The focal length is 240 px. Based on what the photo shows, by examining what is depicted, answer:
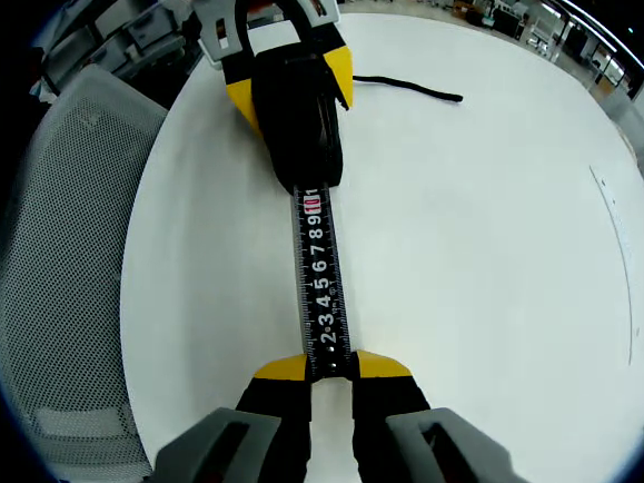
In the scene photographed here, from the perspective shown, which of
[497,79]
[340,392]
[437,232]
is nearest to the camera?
[340,392]

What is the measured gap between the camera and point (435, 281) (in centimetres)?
13.3

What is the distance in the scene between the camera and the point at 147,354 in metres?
0.13

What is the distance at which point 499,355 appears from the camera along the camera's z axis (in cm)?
11.0

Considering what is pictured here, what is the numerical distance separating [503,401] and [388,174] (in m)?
0.19

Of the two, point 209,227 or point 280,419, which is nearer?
point 280,419

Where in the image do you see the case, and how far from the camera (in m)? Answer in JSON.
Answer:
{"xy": [298, 119], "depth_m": 0.111}

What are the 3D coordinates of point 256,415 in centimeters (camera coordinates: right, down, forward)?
(-2.1, 5.3, 5.6)

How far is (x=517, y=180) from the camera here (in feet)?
0.49

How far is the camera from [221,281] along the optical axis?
146 millimetres

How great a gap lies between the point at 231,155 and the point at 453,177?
18.1 cm

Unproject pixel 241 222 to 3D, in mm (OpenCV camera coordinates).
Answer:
(-56, -14, 159)

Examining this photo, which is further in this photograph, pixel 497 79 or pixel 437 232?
pixel 497 79

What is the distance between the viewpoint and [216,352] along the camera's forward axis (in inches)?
5.12

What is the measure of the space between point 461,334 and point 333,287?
0.284 feet

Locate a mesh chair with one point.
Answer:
(76, 248)

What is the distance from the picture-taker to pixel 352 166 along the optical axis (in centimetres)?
16.6

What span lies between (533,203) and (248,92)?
0.789ft

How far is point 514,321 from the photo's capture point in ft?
0.38

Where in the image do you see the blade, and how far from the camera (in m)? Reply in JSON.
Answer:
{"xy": [320, 284], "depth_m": 0.123}
